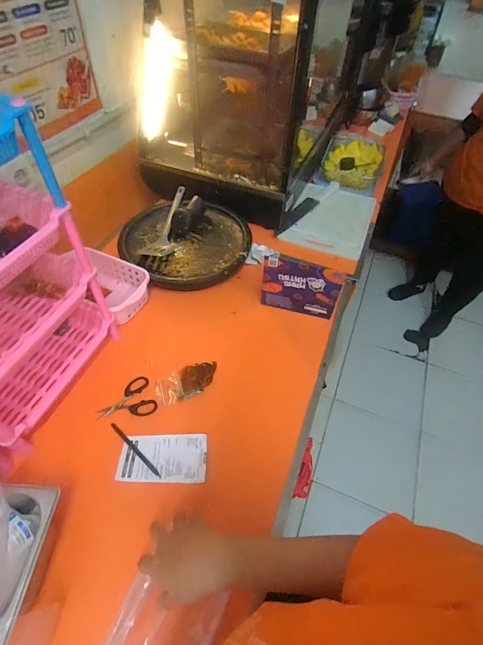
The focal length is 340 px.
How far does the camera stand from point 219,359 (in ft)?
2.59

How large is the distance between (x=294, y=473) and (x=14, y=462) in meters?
0.50

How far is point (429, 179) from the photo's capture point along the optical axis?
71.04 inches

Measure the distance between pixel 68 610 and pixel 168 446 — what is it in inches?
10.15

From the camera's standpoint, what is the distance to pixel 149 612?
0.45 metres

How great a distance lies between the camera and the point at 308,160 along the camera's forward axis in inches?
50.70

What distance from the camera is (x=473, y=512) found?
149.9 cm

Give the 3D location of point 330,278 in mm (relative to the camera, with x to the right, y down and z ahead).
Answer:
(191, -94, 734)

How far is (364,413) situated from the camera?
1836 millimetres

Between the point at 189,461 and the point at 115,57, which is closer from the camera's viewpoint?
the point at 189,461

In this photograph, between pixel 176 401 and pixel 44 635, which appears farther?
pixel 176 401

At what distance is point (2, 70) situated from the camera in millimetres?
685

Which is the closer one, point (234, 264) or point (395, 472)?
point (234, 264)

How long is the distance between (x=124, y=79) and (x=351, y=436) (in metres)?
1.84

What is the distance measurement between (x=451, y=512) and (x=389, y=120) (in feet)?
6.25

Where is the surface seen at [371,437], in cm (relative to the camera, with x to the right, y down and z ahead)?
(69.9, 61.8, 183.0)

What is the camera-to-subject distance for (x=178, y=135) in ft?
3.28

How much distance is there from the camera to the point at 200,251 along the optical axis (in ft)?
3.19

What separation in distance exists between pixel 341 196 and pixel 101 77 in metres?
0.81

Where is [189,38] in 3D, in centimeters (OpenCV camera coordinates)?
(-12.5, -68.1, 81.9)

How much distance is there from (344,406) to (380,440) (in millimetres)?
290

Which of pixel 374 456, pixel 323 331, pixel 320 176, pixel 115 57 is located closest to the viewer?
pixel 323 331

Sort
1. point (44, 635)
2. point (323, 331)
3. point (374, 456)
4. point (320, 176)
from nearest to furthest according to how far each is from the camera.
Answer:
point (44, 635) → point (323, 331) → point (320, 176) → point (374, 456)
